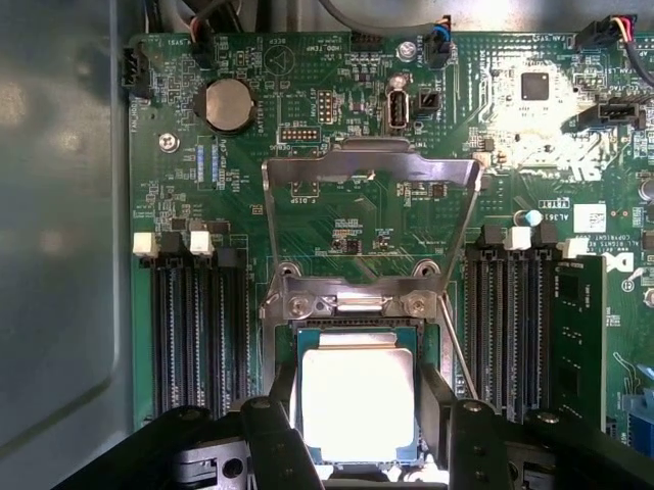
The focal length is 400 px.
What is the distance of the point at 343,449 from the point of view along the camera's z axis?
137 millimetres

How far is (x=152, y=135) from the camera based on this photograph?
0.160m

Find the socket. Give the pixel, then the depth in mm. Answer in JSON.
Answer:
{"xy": [359, 323], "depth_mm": 157}

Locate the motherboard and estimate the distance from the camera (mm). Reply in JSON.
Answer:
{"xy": [307, 92], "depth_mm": 160}

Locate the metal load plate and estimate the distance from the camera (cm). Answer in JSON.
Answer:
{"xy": [370, 165], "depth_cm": 11.0}

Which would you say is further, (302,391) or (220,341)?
(220,341)

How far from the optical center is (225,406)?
0.161m

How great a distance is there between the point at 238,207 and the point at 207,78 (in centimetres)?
5.3

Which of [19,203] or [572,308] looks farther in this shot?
[572,308]

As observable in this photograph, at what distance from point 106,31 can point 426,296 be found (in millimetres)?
157

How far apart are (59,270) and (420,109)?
13.5 cm

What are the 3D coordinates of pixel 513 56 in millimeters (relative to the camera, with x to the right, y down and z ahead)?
(75, -78, 160)

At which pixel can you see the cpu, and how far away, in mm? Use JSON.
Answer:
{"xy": [359, 403], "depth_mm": 137}

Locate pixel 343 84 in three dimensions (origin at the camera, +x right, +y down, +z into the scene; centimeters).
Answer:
(0.7, -6.6, 16.0)

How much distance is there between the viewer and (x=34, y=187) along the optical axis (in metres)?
0.111

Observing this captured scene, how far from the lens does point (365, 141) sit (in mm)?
105

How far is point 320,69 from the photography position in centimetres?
16.0

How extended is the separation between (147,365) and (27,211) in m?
0.078

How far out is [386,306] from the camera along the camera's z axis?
15.7cm

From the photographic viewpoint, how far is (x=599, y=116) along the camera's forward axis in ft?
0.490

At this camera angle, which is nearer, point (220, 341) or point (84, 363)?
point (84, 363)
